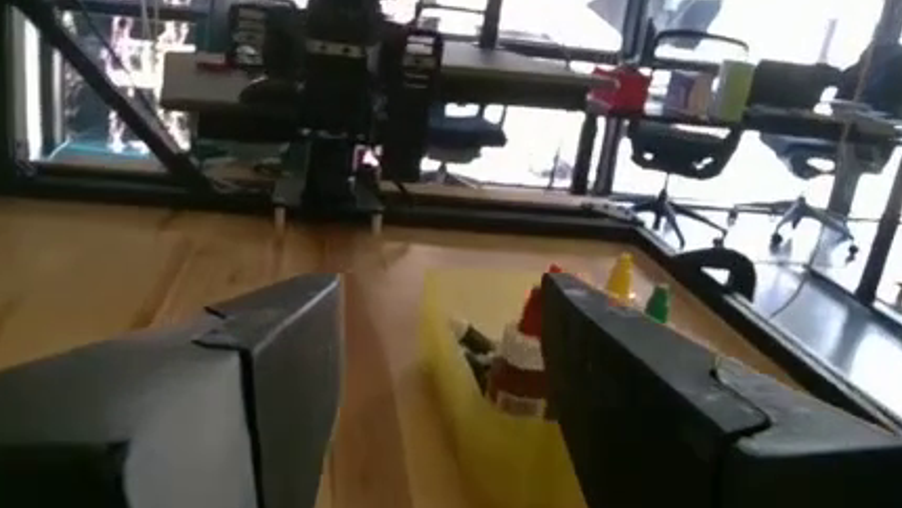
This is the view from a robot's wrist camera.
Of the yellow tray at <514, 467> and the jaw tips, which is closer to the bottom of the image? the yellow tray at <514, 467>
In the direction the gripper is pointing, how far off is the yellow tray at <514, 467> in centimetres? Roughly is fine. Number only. 17
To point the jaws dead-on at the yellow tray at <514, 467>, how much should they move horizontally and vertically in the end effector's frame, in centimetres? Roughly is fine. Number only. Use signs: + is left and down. [-5, 20]
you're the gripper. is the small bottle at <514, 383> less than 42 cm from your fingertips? yes
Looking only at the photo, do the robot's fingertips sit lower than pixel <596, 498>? no
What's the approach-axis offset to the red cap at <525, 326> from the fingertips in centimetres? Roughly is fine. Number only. 20
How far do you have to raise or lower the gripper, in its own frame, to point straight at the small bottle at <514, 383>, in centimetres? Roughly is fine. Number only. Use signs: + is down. 16
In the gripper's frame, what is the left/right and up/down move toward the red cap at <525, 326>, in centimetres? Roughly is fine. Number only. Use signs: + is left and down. [-6, 13]
